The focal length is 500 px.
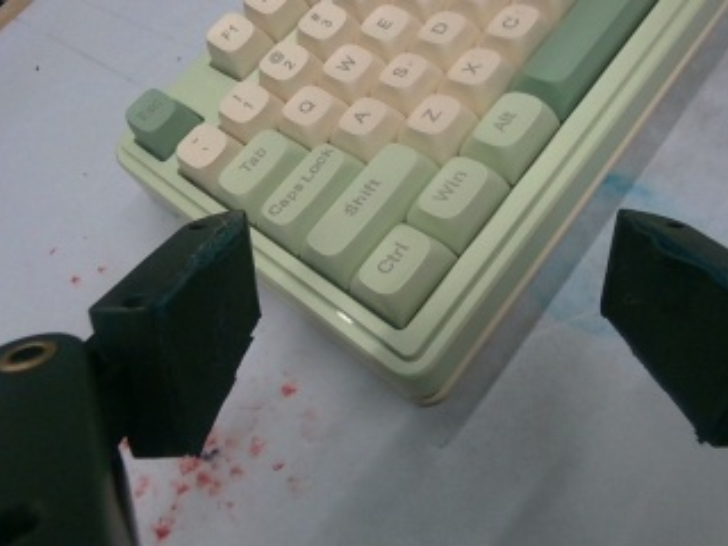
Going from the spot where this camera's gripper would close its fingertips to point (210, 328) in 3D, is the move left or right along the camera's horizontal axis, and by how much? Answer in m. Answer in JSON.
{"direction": "left", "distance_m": 0.040}

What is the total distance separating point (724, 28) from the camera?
0.146 m

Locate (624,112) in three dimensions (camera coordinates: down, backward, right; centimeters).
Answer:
(-4.3, -12.7, 7.0)

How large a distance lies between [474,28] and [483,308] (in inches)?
3.40

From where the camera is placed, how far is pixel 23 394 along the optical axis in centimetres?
6.7

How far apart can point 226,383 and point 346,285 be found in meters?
0.042

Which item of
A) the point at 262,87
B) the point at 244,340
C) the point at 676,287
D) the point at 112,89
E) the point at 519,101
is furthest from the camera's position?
the point at 112,89

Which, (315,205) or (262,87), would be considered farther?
(262,87)

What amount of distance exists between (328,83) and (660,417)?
13.0cm

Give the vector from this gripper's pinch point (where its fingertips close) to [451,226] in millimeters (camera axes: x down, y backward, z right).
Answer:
(-7, -11, 7)

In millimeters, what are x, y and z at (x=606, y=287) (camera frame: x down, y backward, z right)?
(3, -100, 51)

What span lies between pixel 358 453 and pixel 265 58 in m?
0.124

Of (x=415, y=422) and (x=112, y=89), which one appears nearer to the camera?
(x=415, y=422)

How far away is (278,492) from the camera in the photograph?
13.3cm

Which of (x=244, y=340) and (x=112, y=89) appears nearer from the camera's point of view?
(x=244, y=340)

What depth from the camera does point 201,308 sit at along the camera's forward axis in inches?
3.34

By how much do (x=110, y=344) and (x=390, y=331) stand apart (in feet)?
0.200

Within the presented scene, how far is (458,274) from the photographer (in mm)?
118

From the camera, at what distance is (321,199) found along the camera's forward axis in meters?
0.135

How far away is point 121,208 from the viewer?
0.211 meters

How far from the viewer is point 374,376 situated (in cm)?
13.8

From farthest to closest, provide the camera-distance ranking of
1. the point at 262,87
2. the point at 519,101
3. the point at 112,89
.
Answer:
the point at 112,89 → the point at 262,87 → the point at 519,101

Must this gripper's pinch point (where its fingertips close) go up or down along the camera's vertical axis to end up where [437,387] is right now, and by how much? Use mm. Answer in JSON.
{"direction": "down", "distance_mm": 33}

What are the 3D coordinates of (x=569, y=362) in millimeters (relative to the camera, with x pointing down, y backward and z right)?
(23, -120, 52)

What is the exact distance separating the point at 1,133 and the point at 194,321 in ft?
0.869

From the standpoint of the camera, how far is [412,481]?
0.122m

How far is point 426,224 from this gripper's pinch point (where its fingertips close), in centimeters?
1.7
